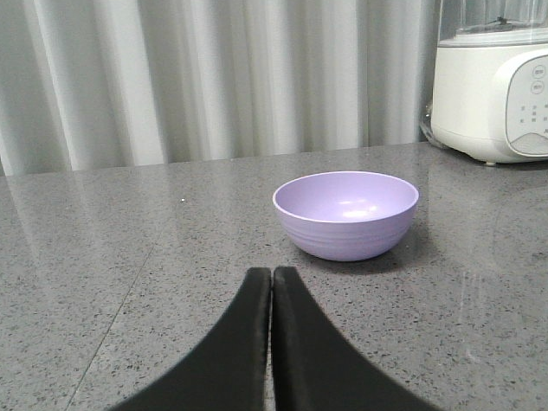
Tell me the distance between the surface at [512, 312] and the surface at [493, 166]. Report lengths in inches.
14.4
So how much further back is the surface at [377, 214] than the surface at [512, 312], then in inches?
5.1
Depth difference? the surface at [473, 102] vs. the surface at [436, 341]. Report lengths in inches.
11.8
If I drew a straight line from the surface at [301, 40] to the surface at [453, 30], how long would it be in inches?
9.6
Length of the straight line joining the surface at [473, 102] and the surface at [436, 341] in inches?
16.4
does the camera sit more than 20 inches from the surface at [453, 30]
Yep
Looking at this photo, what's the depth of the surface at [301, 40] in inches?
29.3
